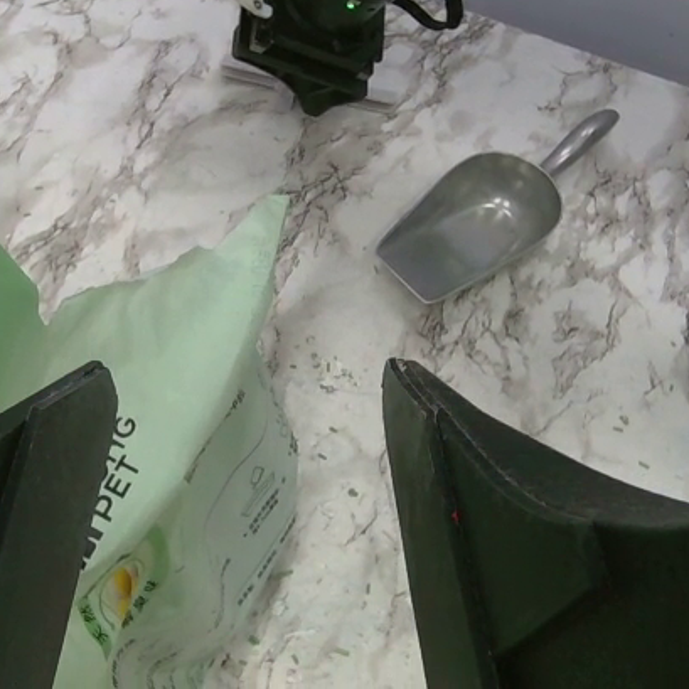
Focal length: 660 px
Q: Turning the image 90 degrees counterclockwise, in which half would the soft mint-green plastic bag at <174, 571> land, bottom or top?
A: bottom
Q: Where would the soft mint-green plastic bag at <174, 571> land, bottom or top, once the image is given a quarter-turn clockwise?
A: top
